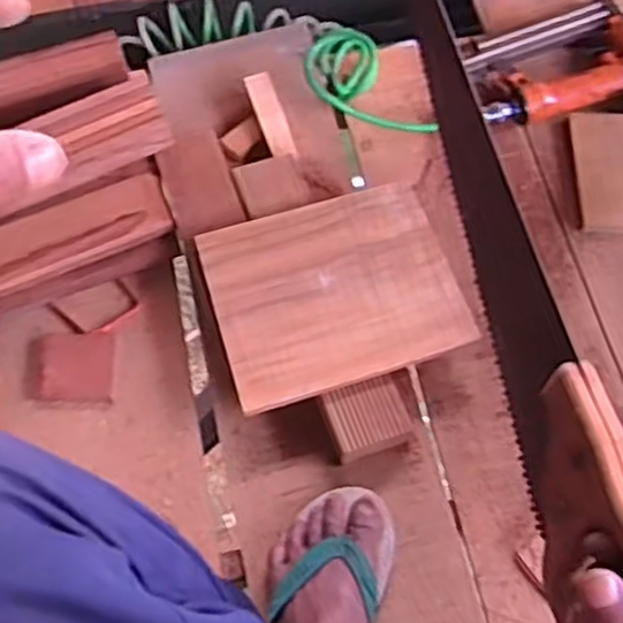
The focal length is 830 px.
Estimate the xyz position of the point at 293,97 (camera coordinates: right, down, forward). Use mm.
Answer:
(-21, -248, 964)

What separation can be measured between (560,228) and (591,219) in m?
0.03

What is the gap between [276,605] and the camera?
67.8 centimetres

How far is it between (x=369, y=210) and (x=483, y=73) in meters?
0.24

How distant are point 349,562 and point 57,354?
1.149 feet

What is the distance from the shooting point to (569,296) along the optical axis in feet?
2.73

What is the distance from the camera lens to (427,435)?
769mm

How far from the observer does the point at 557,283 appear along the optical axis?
0.84m

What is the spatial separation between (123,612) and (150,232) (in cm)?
52.1

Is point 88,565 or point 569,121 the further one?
point 569,121

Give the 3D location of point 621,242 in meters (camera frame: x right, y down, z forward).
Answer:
(0.309, -0.069, 0.823)

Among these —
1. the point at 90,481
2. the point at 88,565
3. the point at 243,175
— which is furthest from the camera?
the point at 243,175

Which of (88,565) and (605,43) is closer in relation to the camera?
(88,565)

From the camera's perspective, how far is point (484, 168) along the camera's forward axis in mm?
470

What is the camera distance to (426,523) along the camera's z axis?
0.74 meters

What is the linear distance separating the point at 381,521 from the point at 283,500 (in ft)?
0.32

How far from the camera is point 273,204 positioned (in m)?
0.83

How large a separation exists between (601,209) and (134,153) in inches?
18.70

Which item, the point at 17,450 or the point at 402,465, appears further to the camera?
the point at 402,465

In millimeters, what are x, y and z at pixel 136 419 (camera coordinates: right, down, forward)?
(-164, 102, 779)

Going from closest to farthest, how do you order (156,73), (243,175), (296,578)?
(296,578), (243,175), (156,73)

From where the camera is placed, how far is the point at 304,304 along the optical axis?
780mm

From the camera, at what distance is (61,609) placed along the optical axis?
334 mm
